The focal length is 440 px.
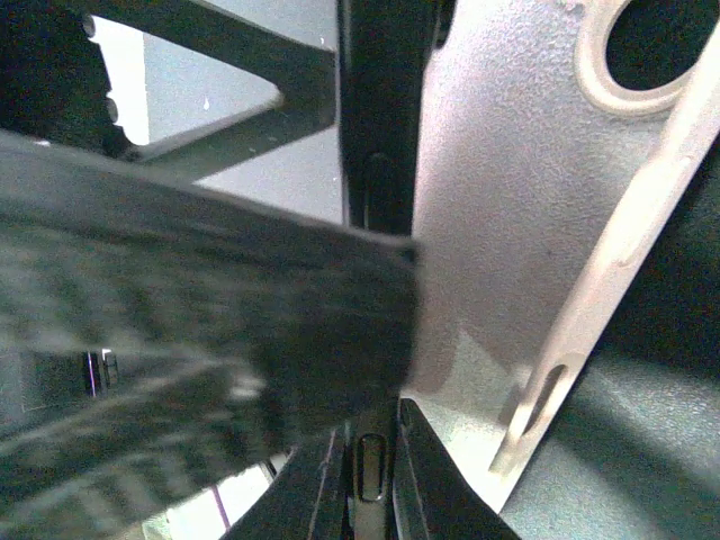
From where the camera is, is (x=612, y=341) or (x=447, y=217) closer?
(x=612, y=341)

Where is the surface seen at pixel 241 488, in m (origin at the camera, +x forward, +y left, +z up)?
(0.318, 0.083, -0.158)

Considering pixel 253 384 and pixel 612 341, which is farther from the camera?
pixel 612 341

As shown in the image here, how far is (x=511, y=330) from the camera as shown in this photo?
10.3 cm

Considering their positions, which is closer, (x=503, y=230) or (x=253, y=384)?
(x=253, y=384)

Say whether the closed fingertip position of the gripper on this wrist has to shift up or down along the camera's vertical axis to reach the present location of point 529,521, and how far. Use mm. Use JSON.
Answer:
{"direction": "down", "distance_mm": 27}

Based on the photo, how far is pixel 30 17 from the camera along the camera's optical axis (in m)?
0.090

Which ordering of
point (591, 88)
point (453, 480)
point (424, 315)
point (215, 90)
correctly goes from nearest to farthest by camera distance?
1. point (453, 480)
2. point (591, 88)
3. point (424, 315)
4. point (215, 90)

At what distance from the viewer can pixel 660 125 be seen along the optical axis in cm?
7.2

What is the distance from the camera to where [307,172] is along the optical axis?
181 millimetres

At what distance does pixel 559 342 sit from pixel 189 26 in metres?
0.102

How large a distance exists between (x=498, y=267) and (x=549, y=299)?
1.5 centimetres

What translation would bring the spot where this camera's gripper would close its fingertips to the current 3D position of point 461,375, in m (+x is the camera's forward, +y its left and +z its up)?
(0.023, -0.026, 0.005)

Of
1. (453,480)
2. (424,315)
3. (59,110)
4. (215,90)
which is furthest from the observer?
(215,90)

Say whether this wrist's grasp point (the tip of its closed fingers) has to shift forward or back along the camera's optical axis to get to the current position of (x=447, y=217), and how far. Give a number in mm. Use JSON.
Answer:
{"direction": "forward", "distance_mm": 21}

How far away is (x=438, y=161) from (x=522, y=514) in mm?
91

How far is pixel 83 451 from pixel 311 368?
23mm

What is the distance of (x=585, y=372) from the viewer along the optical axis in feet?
0.289

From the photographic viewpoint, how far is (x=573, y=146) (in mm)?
85

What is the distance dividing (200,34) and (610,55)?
3.16 inches

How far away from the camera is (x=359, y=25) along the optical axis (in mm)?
46

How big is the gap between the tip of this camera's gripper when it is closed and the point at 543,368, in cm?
4.0

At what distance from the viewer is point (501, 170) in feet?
0.328

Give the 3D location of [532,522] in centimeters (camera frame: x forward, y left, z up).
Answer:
(10.4, -4.2, -6.0)

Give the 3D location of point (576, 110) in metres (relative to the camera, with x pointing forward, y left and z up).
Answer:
(0.084, -0.042, 0.031)

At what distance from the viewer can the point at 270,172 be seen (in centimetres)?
21.3

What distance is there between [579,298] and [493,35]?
0.199 feet
